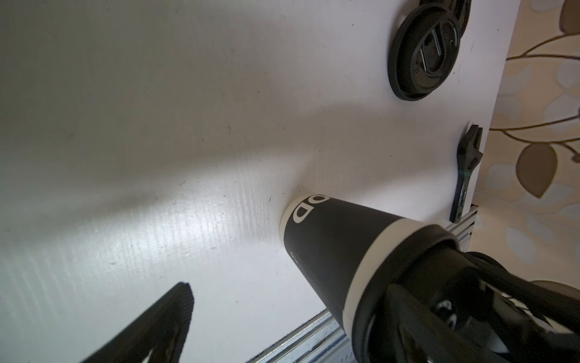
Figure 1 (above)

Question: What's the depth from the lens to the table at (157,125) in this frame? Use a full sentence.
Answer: Looking through the camera, the table at (157,125) is about 12.6cm away.

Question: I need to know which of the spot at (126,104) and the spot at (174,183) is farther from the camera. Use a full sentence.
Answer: Out of the spot at (126,104) and the spot at (174,183), the one further from the camera is the spot at (174,183).

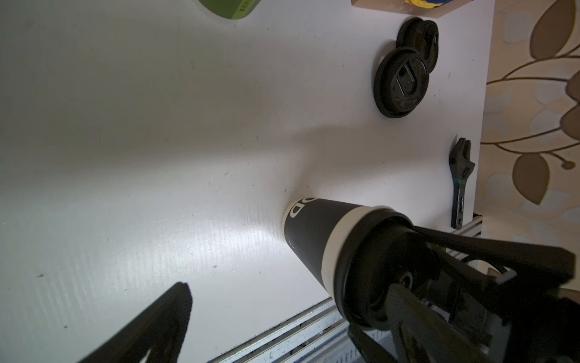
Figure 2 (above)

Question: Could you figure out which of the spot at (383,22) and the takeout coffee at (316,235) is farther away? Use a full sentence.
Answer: In this photo, of the spot at (383,22) and the takeout coffee at (316,235), the more distant one is the spot at (383,22).

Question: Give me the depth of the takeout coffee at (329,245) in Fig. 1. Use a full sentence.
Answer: The depth of the takeout coffee at (329,245) in Fig. 1 is 13.3cm.

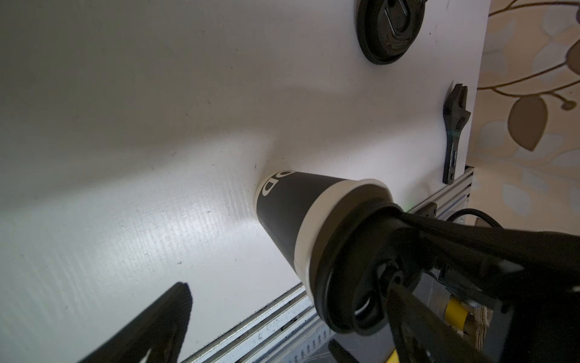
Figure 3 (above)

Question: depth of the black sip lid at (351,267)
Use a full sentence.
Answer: In camera coordinates, the black sip lid at (351,267) has a depth of 11.2cm.

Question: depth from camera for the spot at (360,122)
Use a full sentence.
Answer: The picture puts the spot at (360,122) at a depth of 26.9cm.

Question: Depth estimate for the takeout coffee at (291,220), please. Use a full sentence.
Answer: The picture puts the takeout coffee at (291,220) at a depth of 14.6cm.

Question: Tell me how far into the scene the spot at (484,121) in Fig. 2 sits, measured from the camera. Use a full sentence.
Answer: The z-distance from the camera to the spot at (484,121) in Fig. 2 is 52.5cm.

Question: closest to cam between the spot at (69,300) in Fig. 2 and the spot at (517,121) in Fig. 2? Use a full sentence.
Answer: Between the spot at (69,300) in Fig. 2 and the spot at (517,121) in Fig. 2, the one closer to the camera is the spot at (69,300) in Fig. 2.

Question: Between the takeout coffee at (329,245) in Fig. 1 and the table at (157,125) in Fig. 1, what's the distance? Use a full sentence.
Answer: The vector from the takeout coffee at (329,245) in Fig. 1 to the table at (157,125) in Fig. 1 has a length of 13.1cm.

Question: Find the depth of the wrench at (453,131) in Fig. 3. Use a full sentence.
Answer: The distance from the camera to the wrench at (453,131) in Fig. 3 is 39.8cm.

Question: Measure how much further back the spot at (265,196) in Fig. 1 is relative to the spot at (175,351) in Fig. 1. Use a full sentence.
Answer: Measured from the camera, the spot at (265,196) in Fig. 1 sits behind the spot at (175,351) in Fig. 1 by 9.7cm.

